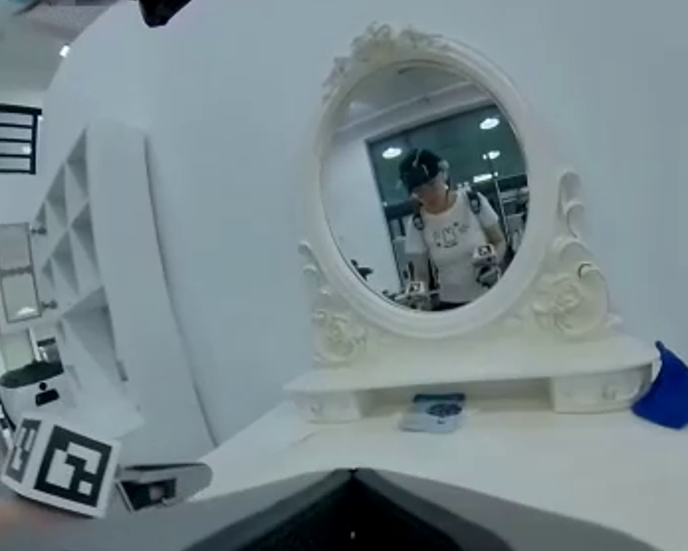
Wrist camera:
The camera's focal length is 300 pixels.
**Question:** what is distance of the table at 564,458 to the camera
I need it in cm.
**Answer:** 30.4

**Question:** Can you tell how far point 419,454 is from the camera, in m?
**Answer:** 0.419

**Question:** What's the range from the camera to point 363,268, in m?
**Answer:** 0.712

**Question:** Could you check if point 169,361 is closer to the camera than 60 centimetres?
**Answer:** no

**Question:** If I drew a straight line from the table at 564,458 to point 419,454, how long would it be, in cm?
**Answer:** 21.9

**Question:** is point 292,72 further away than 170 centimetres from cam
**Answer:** no

